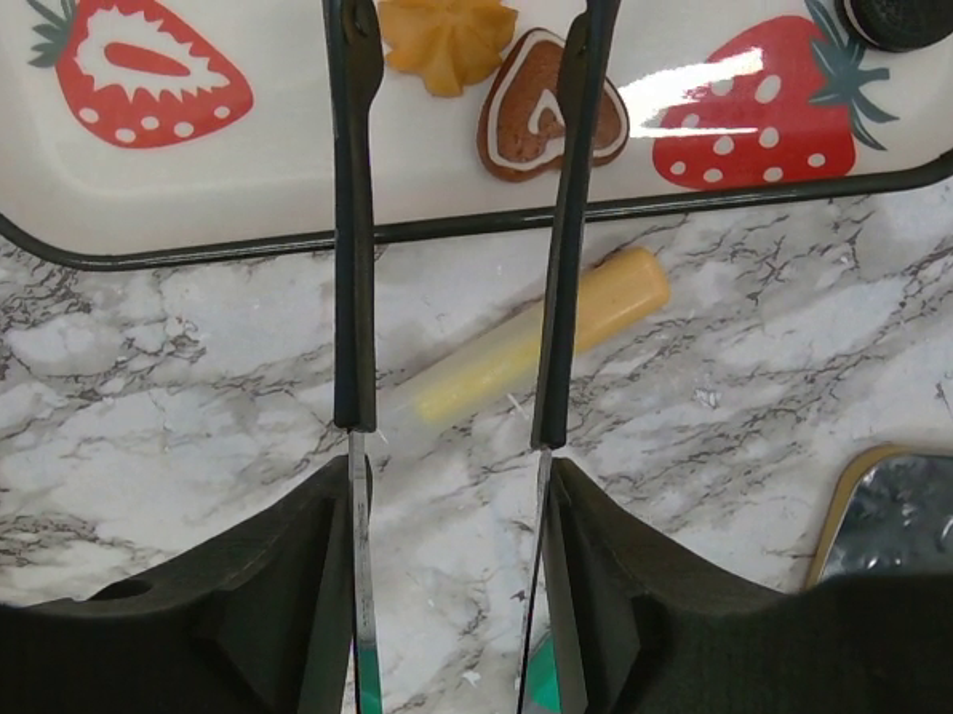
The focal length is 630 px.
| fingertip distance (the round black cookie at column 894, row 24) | 203 mm |
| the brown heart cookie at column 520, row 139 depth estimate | 205 mm |
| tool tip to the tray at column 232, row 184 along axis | 108 mm |
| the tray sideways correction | 77 mm to the left |
